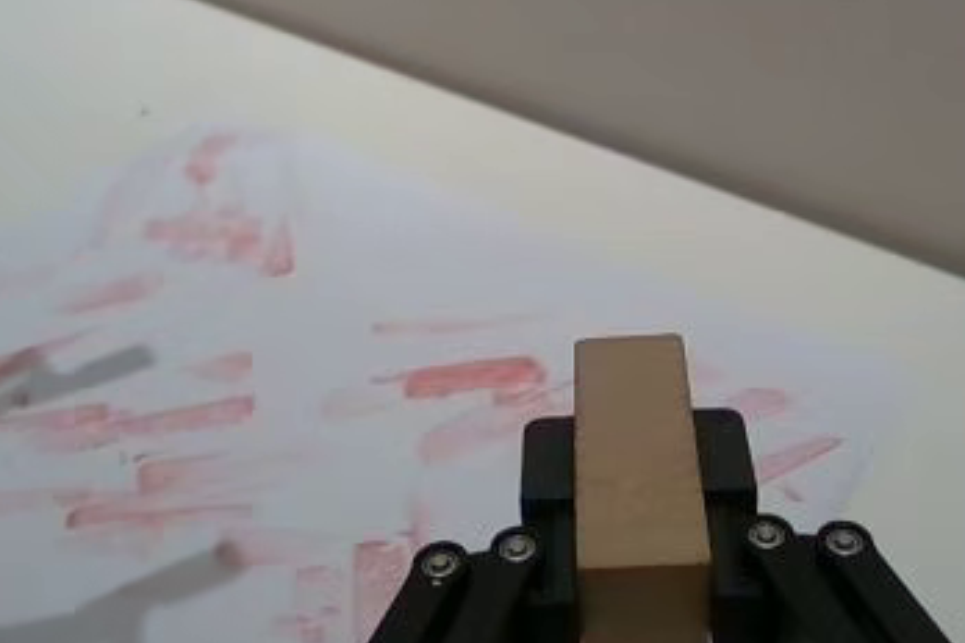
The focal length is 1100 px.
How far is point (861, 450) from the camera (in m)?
0.314
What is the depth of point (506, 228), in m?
0.396
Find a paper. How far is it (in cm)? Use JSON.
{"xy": [273, 364], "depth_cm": 34.0}
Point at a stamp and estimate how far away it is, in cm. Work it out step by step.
Position in the image: (636, 455)
Edges: (575, 507), (706, 500)
Apparent size = sqrt((706 - 575)**2 + (507 - 500)**2) = 131 px
Physical size ~ 1.8 cm
Depth = focal length * physical size / apparent size = 1100 * 1.8 / 131 = 15.1 cm
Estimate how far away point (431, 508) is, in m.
0.297
